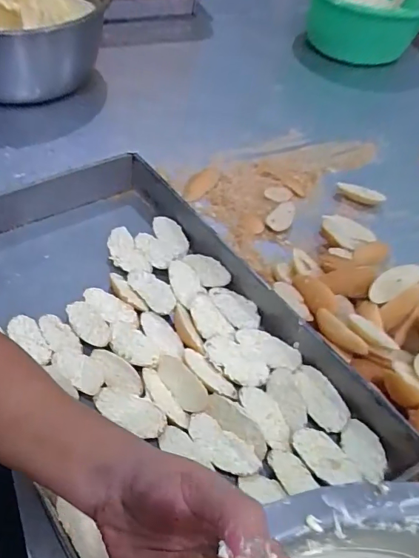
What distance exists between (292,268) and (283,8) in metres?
0.86

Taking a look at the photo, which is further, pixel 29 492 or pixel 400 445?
pixel 400 445

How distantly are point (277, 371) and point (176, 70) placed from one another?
0.80 metres

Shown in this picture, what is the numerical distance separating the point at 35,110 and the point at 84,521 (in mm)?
785

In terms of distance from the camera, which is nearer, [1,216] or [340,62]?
[1,216]

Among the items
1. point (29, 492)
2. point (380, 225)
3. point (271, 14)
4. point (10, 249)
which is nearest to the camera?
point (29, 492)

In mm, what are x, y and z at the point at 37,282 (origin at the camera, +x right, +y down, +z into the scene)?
(-253, 11, 604)

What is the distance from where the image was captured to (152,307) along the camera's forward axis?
57.4cm

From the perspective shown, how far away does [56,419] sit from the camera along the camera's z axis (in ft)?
0.84

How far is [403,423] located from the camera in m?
0.46

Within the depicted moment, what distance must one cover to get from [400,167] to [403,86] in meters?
0.27

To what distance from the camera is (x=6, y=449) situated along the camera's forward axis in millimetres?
251

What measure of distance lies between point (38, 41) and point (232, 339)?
28.00 inches

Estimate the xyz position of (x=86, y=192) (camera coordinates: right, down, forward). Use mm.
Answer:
(-201, -122, 707)

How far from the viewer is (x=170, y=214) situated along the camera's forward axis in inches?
27.23

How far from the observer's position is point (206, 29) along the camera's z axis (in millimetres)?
1202

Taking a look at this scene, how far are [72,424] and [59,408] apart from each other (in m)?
0.02

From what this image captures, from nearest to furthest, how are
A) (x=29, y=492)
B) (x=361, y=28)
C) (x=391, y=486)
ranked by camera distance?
(x=391, y=486)
(x=29, y=492)
(x=361, y=28)

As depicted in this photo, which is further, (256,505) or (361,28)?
(361,28)

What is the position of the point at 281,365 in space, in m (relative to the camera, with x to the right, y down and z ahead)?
(0.085, 0.115, 0.533)

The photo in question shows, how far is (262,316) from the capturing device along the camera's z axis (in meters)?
0.59

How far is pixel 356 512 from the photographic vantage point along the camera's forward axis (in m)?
0.29

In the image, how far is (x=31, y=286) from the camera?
23.53 inches
